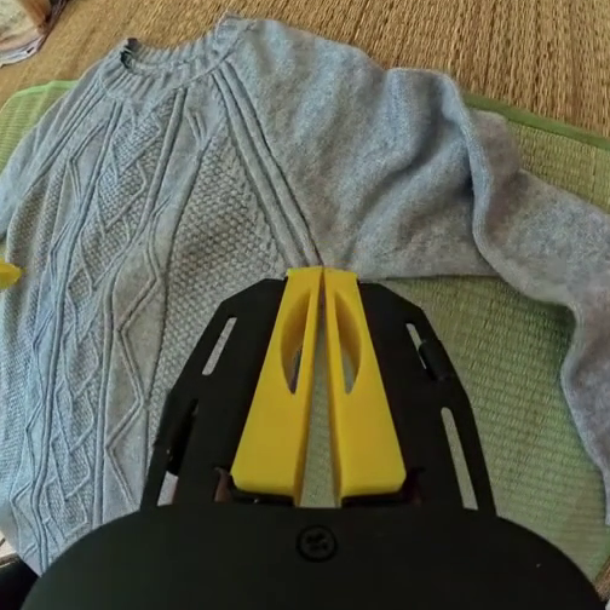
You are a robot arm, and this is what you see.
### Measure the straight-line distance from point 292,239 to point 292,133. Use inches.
My estimate is 3.4 inches.

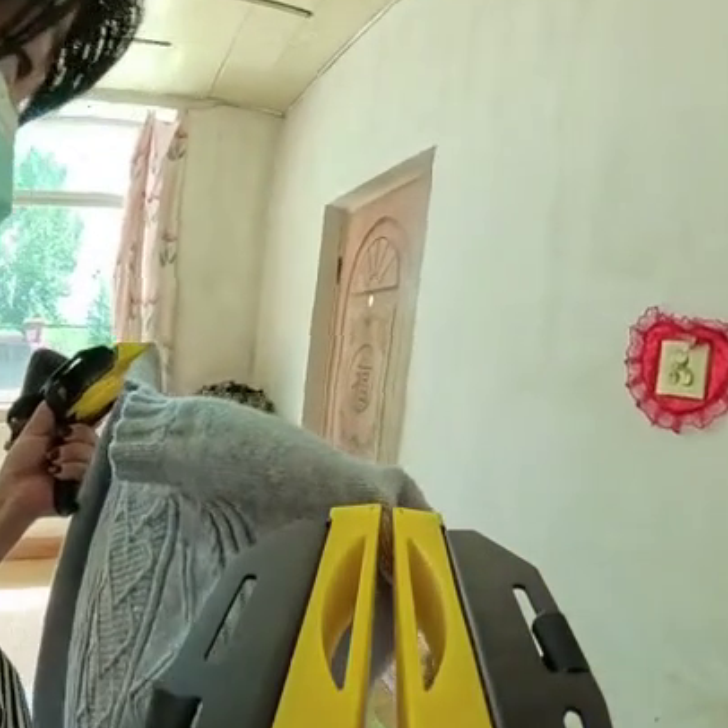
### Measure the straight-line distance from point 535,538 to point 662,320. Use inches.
My estimate is 24.3 inches.

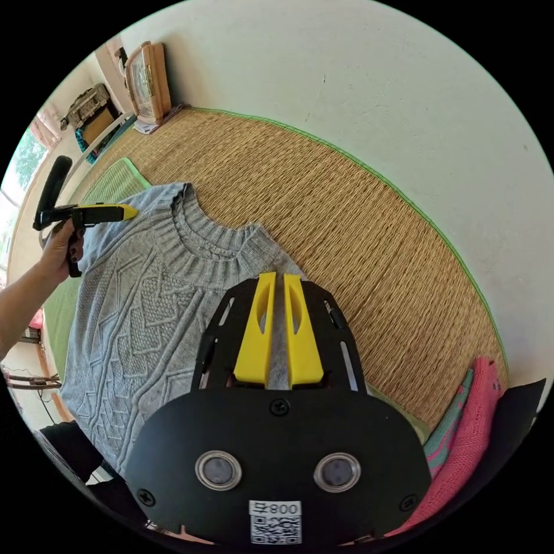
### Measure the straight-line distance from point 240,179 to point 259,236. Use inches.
My estimate is 4.3 inches.

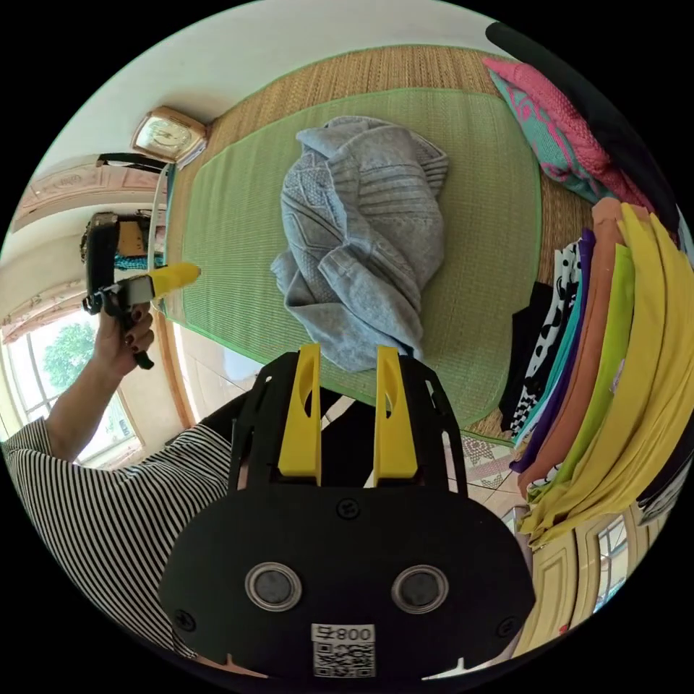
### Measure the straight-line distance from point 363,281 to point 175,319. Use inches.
My estimate is 39.5 inches.

